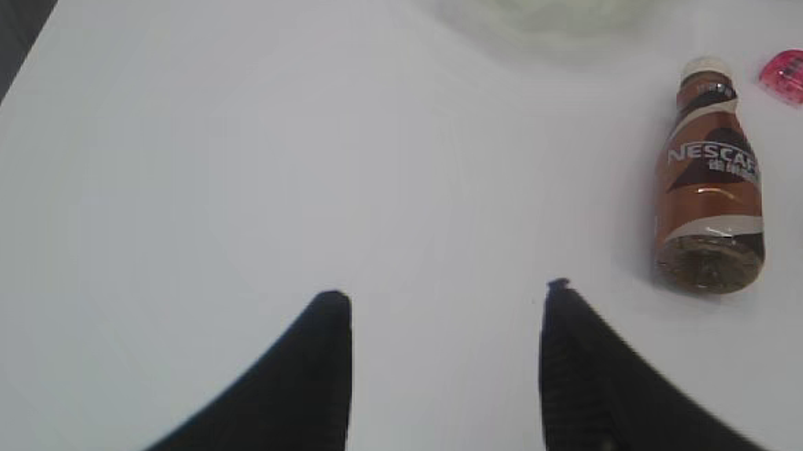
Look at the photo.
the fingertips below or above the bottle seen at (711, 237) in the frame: below
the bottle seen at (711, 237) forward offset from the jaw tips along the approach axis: 21.5 cm
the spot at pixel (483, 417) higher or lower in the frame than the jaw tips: lower
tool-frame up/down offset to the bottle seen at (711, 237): down: 9.1 cm
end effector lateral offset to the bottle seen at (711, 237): right: 14.0 cm
